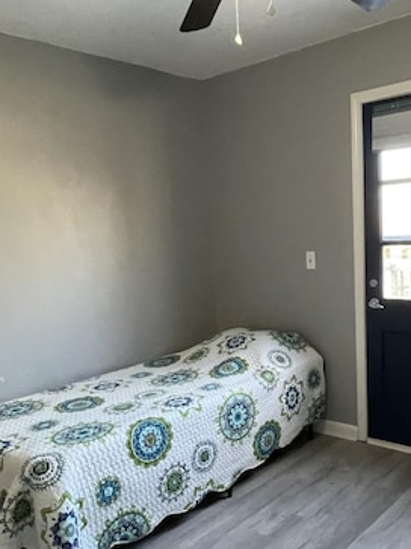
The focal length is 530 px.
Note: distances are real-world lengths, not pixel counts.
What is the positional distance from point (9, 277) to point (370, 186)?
2013 mm

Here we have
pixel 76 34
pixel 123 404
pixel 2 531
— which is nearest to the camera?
pixel 2 531

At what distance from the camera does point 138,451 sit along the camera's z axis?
2272mm

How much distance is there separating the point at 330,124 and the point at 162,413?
74.7 inches

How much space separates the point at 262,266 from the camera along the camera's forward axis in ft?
11.9

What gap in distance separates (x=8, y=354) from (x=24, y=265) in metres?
0.48

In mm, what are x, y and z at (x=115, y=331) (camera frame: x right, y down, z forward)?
(-519, 383, 3435)

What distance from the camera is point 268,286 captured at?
360cm

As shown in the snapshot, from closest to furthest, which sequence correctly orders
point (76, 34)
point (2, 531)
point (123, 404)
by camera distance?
point (2, 531)
point (123, 404)
point (76, 34)

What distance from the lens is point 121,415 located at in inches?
95.2

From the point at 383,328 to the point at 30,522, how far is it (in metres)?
2.01

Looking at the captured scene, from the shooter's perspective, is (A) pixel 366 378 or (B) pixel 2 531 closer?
(B) pixel 2 531

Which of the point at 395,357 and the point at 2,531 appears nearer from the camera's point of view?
the point at 2,531

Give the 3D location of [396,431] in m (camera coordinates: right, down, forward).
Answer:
(1.15, 0.95, 2.93)

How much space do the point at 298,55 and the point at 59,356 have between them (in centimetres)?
225

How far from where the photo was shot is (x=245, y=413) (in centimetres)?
272

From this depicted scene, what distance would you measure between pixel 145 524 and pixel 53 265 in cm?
154

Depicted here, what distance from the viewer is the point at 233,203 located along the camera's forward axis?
3767 millimetres

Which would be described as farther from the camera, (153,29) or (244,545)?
(153,29)

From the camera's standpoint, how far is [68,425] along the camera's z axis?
7.77 feet

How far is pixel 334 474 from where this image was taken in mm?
2721

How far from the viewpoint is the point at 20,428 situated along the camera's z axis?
2.42 m

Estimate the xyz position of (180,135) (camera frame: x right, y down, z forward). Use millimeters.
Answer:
(-118, -907, 3777)
